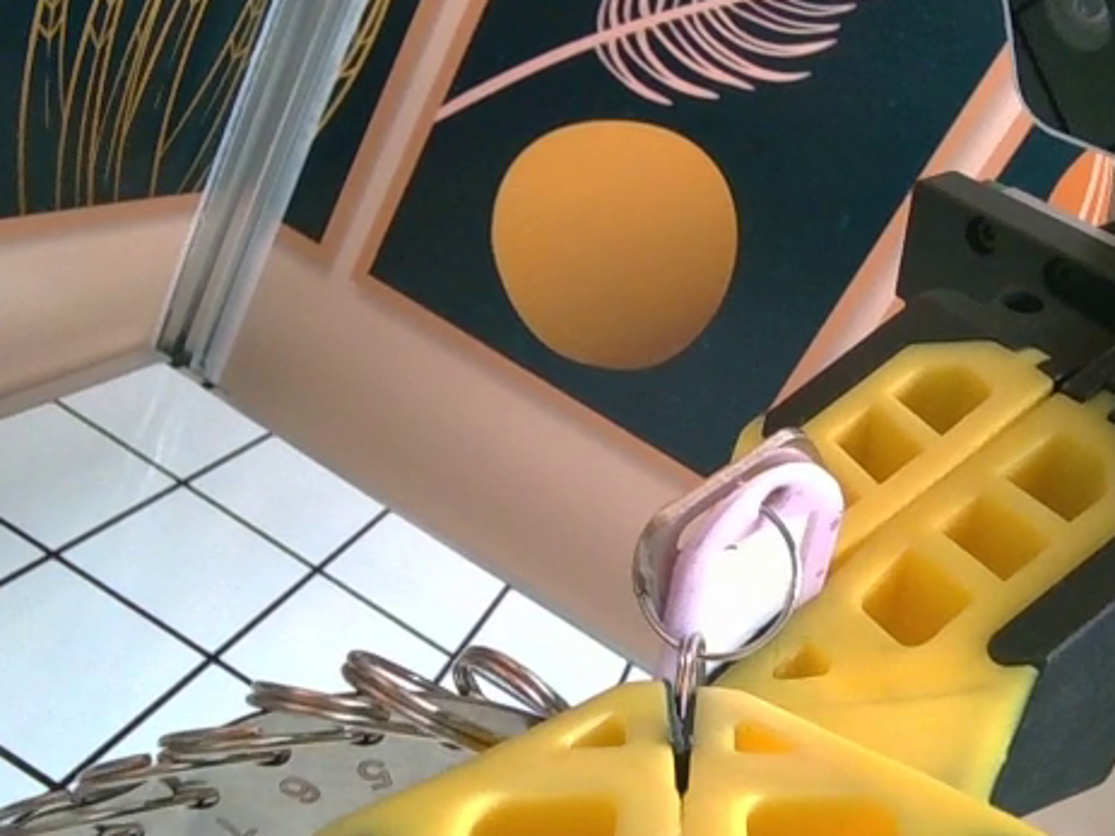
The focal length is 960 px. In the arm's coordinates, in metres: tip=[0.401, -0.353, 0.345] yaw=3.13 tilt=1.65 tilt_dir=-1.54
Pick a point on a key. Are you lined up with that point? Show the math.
Key: pixel (726, 555)
Going straight down, the gripper lands: below the picture
Gap right in the picture: about -0.001 m
Gap up in the picture: about 0.013 m
Picture right, in the arm's axes = (cos(yaw), sin(yaw)) = (cos(3.13), sin(3.13)) = (-1.000, 0.012)
Picture up, in the arm's axes = (-sin(yaw), cos(yaw)) = (-0.012, -1.000)
Move = gap right * picture right + gap up * picture up = -0.001 * (-1.000, 0.012) + 0.013 * (-0.012, -1.000) = (0.001, -0.013) m
New position = tip + move = (0.401, -0.353) + (0.001, -0.013) = (0.402, -0.366) m
Length of the move = sqrt(0.001^2 + (-0.013)^2) = 0.013 m
Lined up (within 0.02 m)? 0.013 < 0.02, so yes
